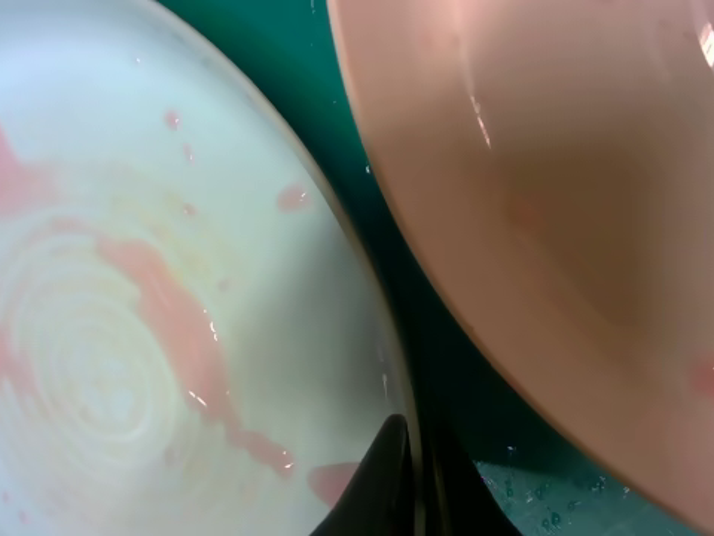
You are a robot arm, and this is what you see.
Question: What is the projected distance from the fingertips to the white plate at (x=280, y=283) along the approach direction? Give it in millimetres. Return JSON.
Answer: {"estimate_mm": 18}

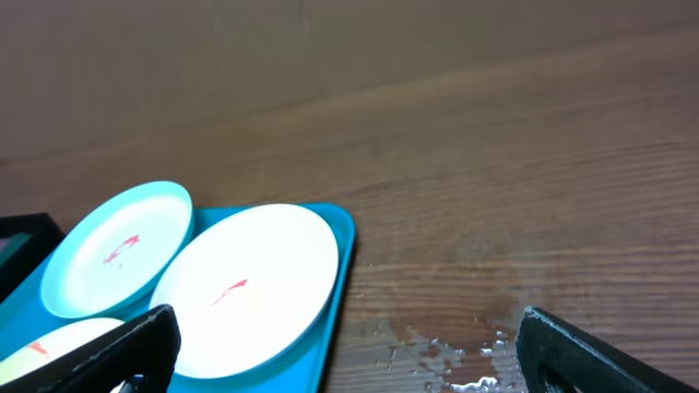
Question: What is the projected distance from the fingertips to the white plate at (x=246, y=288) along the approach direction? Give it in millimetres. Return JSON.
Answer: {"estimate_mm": 199}

